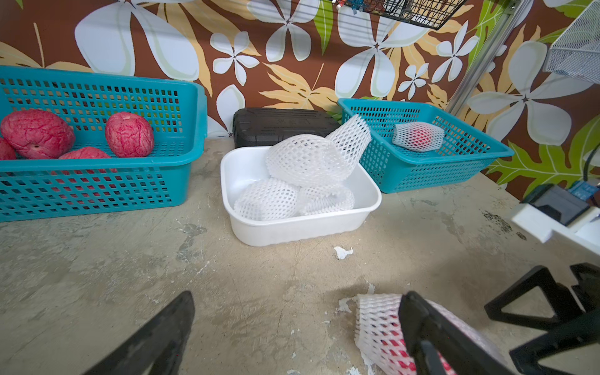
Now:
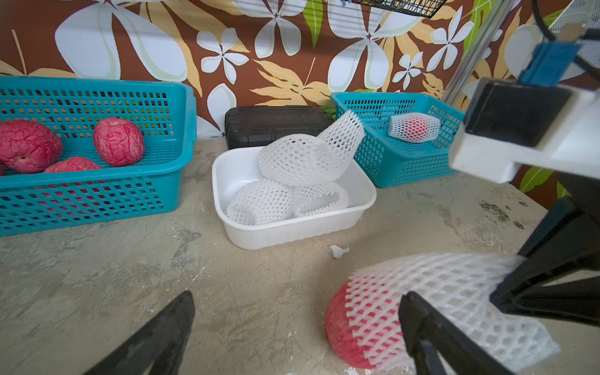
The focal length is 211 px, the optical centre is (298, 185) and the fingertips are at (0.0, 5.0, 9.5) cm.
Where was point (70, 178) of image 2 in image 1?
[83, 165]
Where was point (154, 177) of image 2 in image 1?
[165, 170]
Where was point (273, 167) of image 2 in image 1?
[281, 166]
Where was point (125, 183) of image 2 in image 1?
[136, 173]
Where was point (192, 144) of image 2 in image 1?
[203, 139]
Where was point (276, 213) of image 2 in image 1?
[282, 211]
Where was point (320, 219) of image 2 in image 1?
[325, 218]
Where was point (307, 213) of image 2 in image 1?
[313, 212]
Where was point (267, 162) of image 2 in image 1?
[275, 160]
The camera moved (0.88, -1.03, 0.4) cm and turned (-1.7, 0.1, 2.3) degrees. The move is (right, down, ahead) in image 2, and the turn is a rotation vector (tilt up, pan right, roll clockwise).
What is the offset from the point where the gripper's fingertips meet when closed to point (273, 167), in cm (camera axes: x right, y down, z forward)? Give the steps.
In image 1: (281, 166)
Lens distortion: small
With the camera's turn undone = (281, 166) rotated by (1.7, -0.1, -2.3) degrees = (280, 160)
Parallax in x = 280 − 273 = 7 px, too small to triangulate
Depth by eye ≈ 30.7 cm
Right of the camera ≈ -3.6 cm
Down from the camera ≈ -2.4 cm
From the fingertips = (right, down, depth) − fingertips = (-3.6, -2.4, 30.7) − (0.0, 5.0, 9.5) = (-3.6, -7.4, 21.2) cm
Between the fingers? no
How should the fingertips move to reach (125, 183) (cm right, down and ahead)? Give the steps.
In image 1: (136, 173)
Lens distortion: small
With the camera's turn undone = (136, 173) rotated by (1.7, -0.1, -2.3) degrees = (135, 173)
Parallax in x = 135 − 125 = 10 px
Pixels from centre = 135 − 298 = -163 px
Depth = (focal length × move right − pixels from centre × move ahead) / parallax = (211 × 0.88 − (-163) × 0.4) / 10 = (185.68 − (-65.2)) / 10 = 250.88 / 10 = 25.1 cm
Right of the camera = (x − centre x) × depth / focal length = (125 − 298) × 25.1 / 211 = -20.6 cm
Down from the camera = (y − centre y) × depth / focal length = (183 − 185) × 25.1 / 211 = -0.2 cm
From the fingertips = (right, down, depth) − fingertips = (-20.6, -0.2, 25.1) − (0.0, 5.0, 9.5) = (-20.6, -5.2, 15.6) cm
Between the fingers? no
